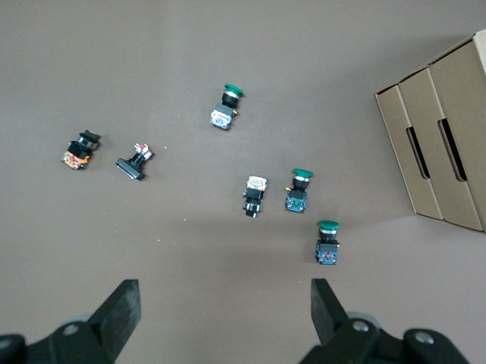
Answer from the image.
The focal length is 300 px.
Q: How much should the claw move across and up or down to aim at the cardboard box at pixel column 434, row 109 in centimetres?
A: 27.1 right, 13.2 up
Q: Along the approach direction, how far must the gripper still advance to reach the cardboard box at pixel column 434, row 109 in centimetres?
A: 24.6
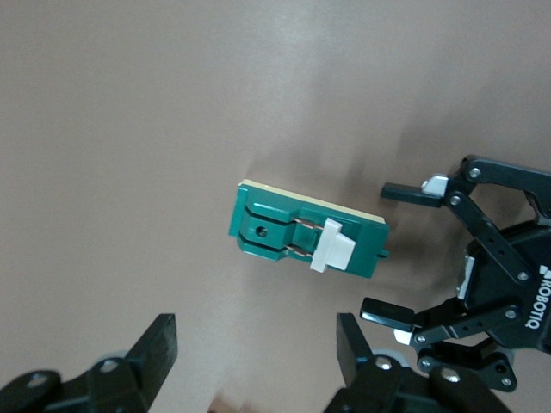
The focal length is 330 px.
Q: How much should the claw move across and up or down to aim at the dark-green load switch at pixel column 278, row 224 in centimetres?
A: 1.2 right, 4.0 up
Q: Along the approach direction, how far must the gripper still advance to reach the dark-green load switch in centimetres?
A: 7.3
